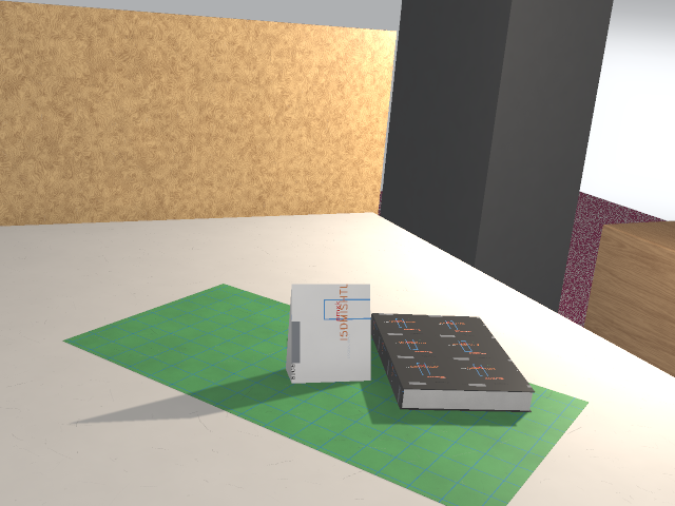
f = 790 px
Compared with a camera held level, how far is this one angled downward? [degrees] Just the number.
17
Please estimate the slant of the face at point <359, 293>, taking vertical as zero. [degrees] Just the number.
20
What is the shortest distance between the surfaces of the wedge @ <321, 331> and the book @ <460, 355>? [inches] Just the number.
0.8
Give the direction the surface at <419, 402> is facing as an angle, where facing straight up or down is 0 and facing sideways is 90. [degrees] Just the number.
89
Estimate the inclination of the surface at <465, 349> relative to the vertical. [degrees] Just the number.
90
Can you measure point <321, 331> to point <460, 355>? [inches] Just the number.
6.5
